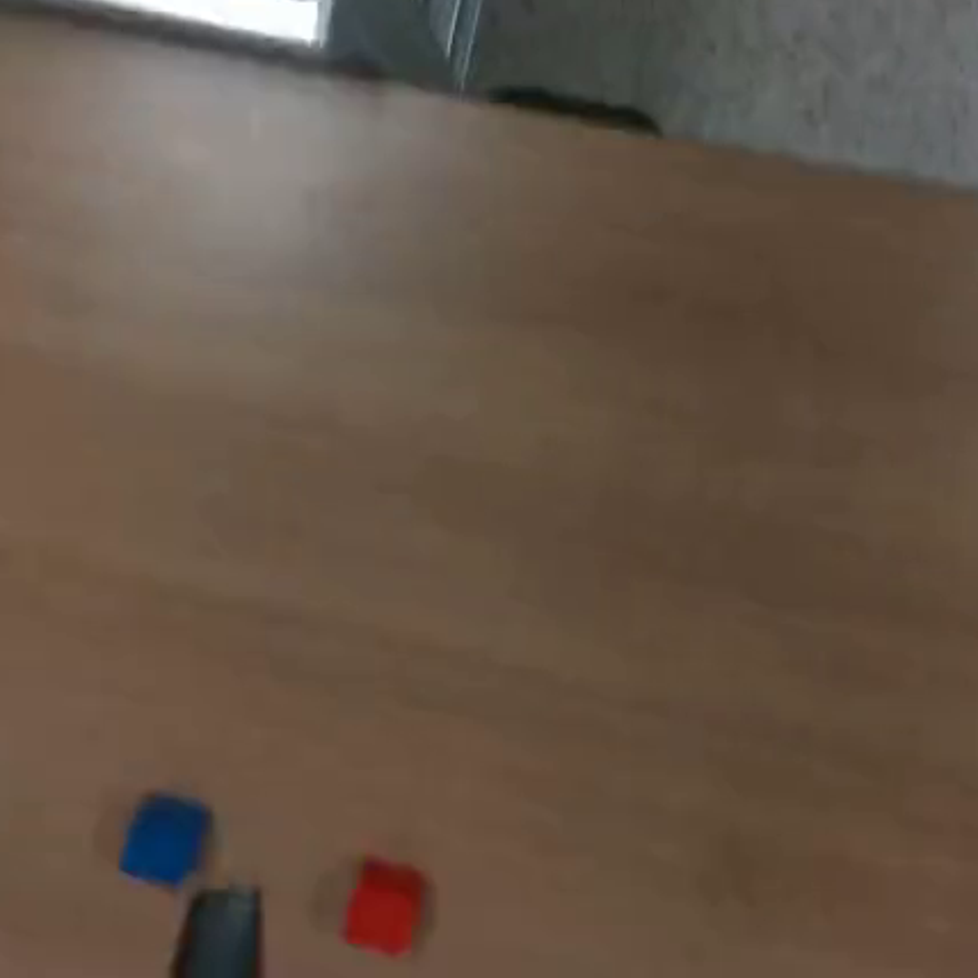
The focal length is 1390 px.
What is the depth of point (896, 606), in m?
0.527
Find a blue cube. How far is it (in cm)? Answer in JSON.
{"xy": [170, 830], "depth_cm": 54.6}
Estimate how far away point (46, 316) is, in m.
0.551
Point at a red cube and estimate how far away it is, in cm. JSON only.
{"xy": [382, 922], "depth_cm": 53.9}
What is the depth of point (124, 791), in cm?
57.4
